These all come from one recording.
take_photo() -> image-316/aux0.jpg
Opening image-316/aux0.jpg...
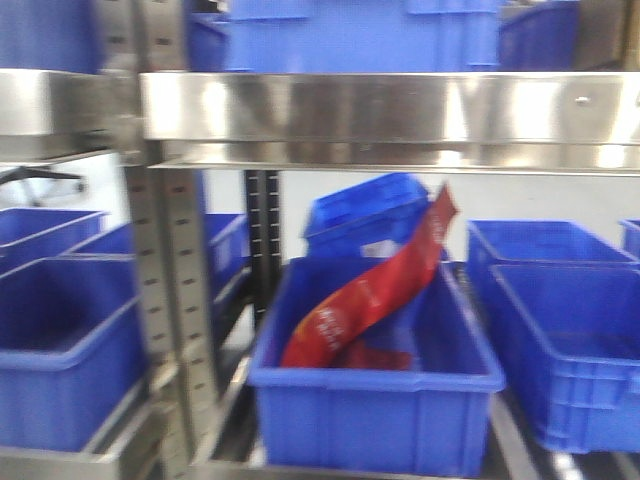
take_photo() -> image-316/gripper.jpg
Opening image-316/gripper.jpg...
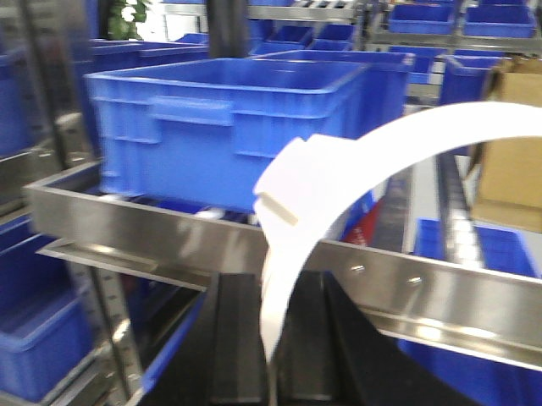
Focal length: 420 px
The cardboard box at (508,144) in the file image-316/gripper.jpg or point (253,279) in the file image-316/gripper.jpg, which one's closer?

point (253,279) in the file image-316/gripper.jpg

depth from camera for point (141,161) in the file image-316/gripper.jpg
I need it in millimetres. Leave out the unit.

565

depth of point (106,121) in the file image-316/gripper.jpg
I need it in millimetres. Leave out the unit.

528

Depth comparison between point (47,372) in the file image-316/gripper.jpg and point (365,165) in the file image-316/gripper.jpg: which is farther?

point (47,372) in the file image-316/gripper.jpg

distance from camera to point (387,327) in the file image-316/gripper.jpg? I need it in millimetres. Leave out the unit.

453

